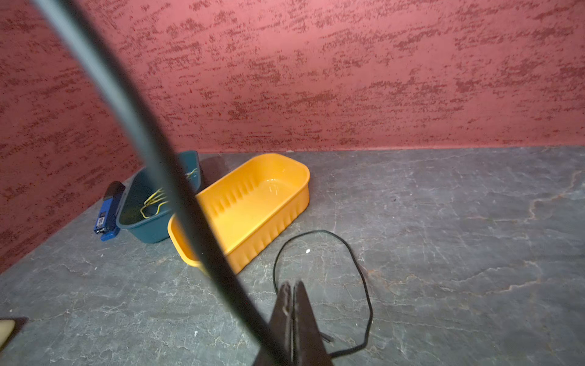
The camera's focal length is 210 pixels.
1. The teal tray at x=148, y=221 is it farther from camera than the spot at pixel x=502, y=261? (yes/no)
yes
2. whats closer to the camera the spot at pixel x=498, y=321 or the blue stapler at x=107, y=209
the spot at pixel x=498, y=321
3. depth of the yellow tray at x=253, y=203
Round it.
44 cm
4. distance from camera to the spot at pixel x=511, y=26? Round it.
33 cm
